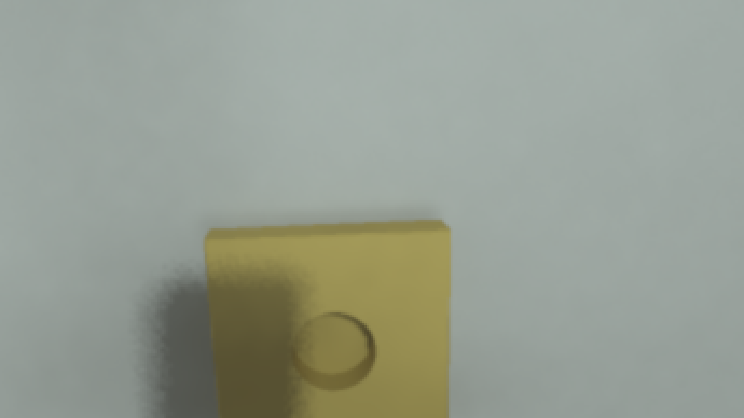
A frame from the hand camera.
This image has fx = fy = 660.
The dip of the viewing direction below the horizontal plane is 77°.
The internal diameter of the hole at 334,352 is 0.018 metres.
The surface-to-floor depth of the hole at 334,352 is 0.008 metres.
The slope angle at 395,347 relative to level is 0°.
